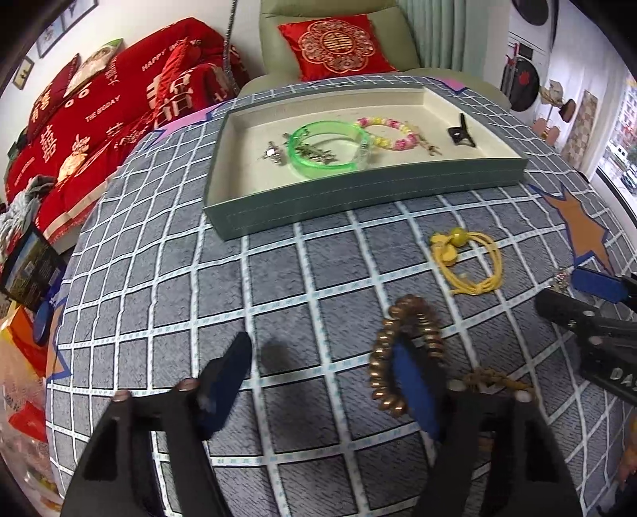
### Could you tell me how far apart point (x=431, y=251) and point (x=288, y=316) really are in centimeters? Leave out the unit.
10.0

### Estimate the true distance between point (x=287, y=117) and point (x=494, y=214). Measure in centimeters. Leave out the unit.
27.4

### how far is point (x=375, y=225) from point (x=183, y=130) in real life
Measure in centimeters. Leave out the unit.
40.2

### distance camera point (x=309, y=78)
Measure in centimeters. Leave out the unit.
75.3

